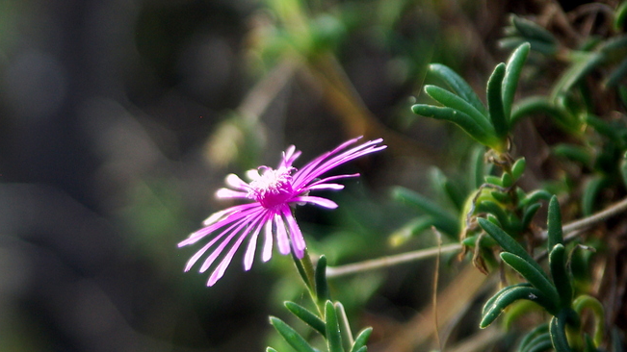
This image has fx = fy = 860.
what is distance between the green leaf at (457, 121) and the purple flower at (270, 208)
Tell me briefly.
The distance from the green leaf at (457, 121) to the purple flower at (270, 208) is 3.8 cm.
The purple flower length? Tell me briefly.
Tip to tip, the purple flower measures about 4.4 cm.
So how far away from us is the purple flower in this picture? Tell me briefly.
The camera sees the purple flower at a depth of 16.0 cm.
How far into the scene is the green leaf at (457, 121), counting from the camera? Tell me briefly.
The distance from the camera to the green leaf at (457, 121) is 15.9 cm.
